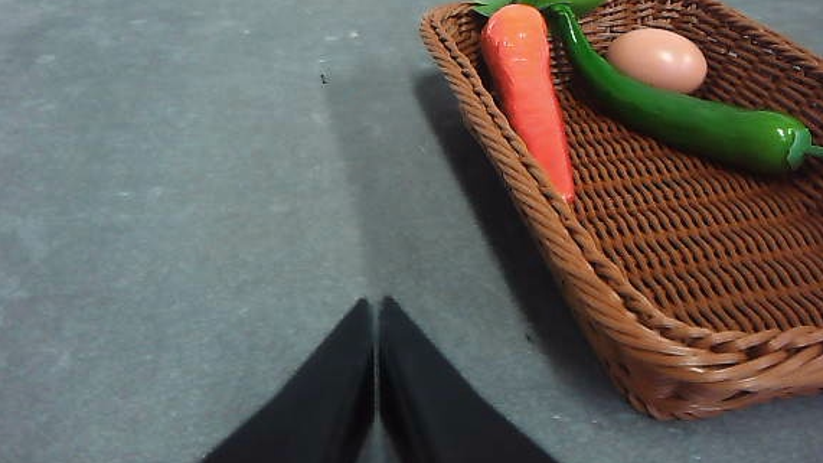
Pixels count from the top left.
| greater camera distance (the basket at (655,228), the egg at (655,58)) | egg |
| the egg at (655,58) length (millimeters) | 58 |
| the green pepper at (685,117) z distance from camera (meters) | 0.36 |
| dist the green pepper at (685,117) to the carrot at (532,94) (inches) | 3 |
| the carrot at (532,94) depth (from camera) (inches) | 14 |
